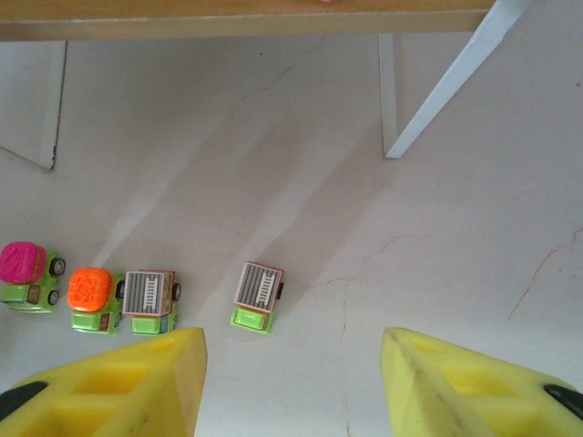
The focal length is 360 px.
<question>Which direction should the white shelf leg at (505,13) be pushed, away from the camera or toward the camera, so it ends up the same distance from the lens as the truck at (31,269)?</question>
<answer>away from the camera</answer>
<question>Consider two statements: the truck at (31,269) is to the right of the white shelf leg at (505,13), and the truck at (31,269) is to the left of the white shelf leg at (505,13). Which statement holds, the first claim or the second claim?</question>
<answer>the second claim</answer>
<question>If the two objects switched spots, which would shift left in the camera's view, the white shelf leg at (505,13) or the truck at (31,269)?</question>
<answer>the white shelf leg</answer>
